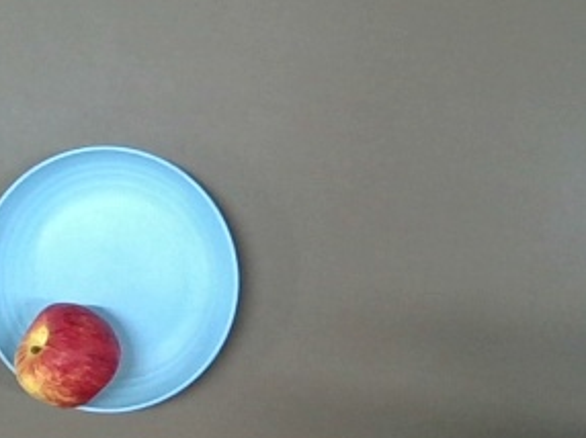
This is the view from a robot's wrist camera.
Would the red apple be on the right or left hand side of a person looking over the camera's shoulder?
Left

Suppose the red apple gets flicked horizontally so it crosses the whole picture before leaving. Does it go right or left?
Right

